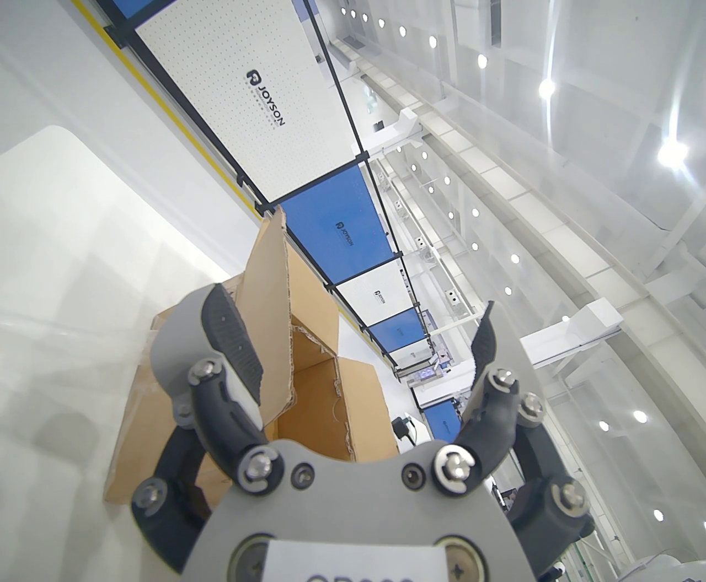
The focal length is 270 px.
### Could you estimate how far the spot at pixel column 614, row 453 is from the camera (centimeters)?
It's 677 cm away.

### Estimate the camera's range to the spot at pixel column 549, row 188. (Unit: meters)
It's roughly 7.94 m from the lens.

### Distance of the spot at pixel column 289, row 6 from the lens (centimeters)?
Depth: 152 cm.

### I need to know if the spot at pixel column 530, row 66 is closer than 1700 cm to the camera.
Yes

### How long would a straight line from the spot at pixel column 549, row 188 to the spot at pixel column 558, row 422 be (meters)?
Approximately 7.23 m.

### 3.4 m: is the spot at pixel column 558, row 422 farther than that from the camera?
Yes

